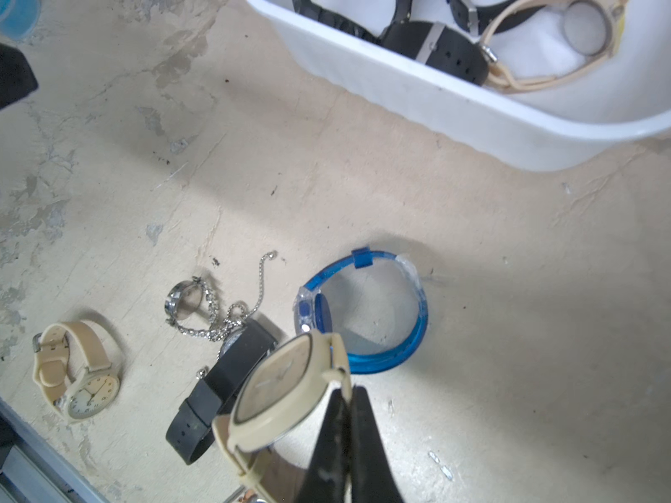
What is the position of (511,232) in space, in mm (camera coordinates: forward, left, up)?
(168, -108, 11)

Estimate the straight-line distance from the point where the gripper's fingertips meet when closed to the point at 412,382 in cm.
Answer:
9.1

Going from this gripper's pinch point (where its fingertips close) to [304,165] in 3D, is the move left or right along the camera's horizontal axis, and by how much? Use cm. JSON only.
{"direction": "left", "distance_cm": 2.7}

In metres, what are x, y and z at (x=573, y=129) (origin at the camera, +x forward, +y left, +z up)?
(0.107, -0.094, 0.045)

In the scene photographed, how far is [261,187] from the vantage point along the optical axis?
21.7 centimetres

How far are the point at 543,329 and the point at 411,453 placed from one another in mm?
103

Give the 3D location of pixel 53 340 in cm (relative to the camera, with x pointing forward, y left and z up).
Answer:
(23.6, 22.6, -6.7)

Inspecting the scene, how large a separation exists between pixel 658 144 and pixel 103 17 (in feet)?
1.53

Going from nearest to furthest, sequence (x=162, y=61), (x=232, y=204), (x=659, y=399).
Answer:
(x=659, y=399) < (x=232, y=204) < (x=162, y=61)

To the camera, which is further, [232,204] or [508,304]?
[232,204]

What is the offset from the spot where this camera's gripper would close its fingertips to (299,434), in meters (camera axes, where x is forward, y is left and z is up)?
(0.090, 0.028, -0.061)

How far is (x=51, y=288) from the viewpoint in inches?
10.15

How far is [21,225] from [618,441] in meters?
0.48

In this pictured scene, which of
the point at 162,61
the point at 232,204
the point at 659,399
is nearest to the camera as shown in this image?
the point at 659,399

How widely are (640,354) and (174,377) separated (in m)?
0.29

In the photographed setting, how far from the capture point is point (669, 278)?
146 millimetres

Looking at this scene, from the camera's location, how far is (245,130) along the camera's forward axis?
0.747 ft

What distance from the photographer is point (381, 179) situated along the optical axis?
194 mm

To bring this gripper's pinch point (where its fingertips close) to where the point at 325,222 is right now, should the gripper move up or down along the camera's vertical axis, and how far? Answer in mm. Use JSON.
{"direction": "up", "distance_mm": 69}

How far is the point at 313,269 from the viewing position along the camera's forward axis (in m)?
0.20

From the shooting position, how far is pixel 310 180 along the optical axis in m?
0.21

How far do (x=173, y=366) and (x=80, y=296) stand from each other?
0.362ft

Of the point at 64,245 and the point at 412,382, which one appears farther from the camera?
the point at 64,245

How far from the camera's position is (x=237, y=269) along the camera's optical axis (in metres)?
0.21

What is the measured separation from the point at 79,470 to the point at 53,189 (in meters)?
0.23

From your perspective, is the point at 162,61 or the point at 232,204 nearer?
the point at 232,204

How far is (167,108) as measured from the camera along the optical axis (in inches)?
9.87
